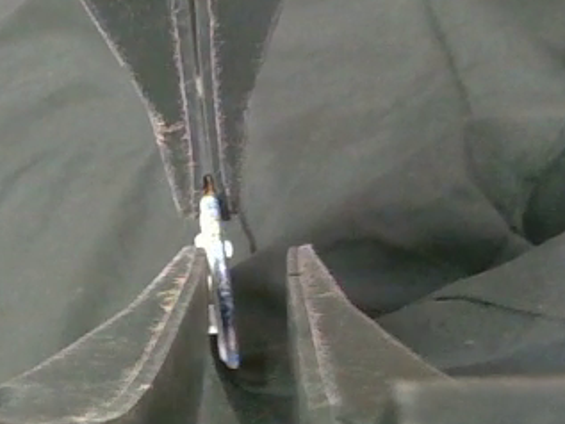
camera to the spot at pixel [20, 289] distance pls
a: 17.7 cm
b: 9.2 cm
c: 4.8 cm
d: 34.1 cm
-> d
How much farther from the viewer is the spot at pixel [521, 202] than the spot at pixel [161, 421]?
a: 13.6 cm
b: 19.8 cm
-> a
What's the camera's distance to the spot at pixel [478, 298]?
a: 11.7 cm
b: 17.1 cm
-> b
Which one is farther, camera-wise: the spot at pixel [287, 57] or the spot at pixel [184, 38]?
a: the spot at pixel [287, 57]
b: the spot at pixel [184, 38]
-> a
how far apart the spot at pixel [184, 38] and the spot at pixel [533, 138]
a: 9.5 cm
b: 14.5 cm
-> b
